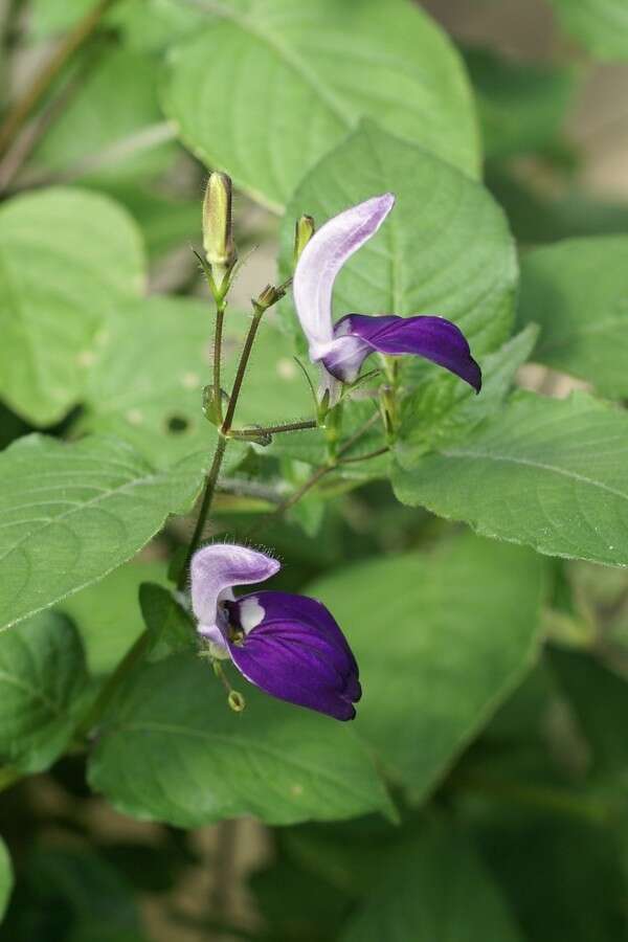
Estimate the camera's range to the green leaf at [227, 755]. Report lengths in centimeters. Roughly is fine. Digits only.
42

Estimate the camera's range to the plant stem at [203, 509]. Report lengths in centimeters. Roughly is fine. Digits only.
37

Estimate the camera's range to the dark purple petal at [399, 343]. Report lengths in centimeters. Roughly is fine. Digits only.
35

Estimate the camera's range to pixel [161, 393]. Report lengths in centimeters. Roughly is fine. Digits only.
55

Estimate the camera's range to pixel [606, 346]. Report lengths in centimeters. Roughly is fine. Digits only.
48

